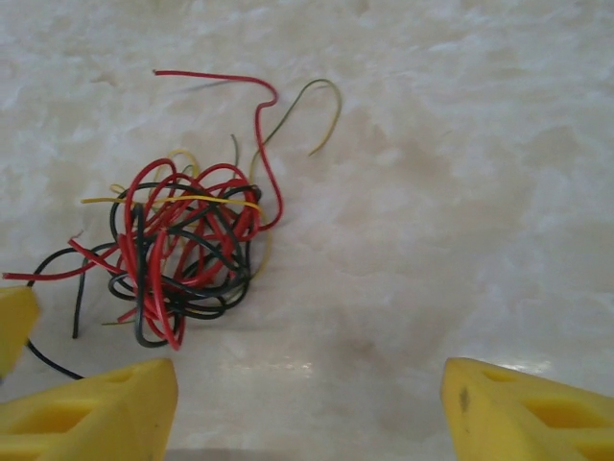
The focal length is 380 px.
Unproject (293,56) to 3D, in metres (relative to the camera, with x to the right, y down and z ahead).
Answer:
(-0.011, -0.141, 0.297)

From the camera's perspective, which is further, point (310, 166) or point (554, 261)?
point (310, 166)

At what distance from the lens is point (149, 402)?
3.12 inches

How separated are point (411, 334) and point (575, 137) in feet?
0.55

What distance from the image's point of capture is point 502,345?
0.22 meters

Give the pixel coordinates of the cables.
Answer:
[182, 246]

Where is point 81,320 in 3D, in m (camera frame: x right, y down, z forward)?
(-0.169, 0.064, 0.279)

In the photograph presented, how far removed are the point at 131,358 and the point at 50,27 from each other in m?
0.32

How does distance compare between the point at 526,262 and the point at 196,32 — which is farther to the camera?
the point at 196,32

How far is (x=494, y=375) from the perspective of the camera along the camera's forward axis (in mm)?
80

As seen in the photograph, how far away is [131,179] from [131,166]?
0.43 inches

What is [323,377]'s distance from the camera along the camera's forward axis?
239 mm

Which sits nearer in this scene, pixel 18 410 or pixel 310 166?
pixel 18 410

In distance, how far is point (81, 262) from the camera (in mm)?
291

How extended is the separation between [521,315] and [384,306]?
82 mm

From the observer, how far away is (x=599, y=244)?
8.93 inches

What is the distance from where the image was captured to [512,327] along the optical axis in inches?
8.87

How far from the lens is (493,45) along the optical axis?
0.27m
